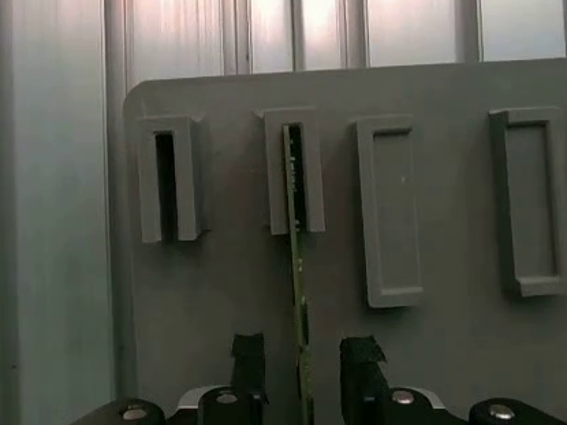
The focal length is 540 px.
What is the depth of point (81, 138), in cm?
18.0
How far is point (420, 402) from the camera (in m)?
0.110
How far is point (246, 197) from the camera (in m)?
0.172
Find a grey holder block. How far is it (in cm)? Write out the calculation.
Pixel: (533, 207)
Endpoints: (526, 109), (538, 295)
Apparent span = √((538 - 526)² + (295 - 109)²) = 186 px
True span ≈ 5.8 cm
Distance from the camera = focal length · true span / apparent span = 540 · 5.8 / 186 = 16.8 cm
